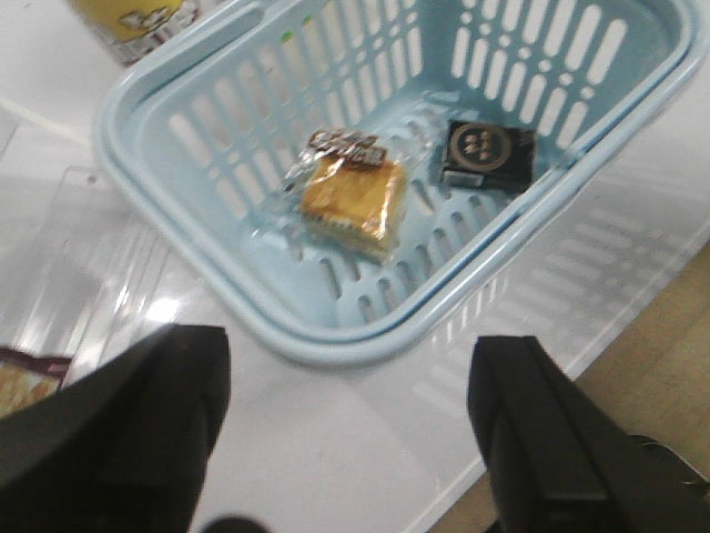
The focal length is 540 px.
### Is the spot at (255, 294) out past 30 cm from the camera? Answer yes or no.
no

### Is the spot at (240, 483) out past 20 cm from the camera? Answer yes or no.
yes

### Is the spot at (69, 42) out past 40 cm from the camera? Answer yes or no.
yes

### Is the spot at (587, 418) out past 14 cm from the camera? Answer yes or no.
no

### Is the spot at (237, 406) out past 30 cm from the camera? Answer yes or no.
yes

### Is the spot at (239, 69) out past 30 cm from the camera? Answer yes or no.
yes

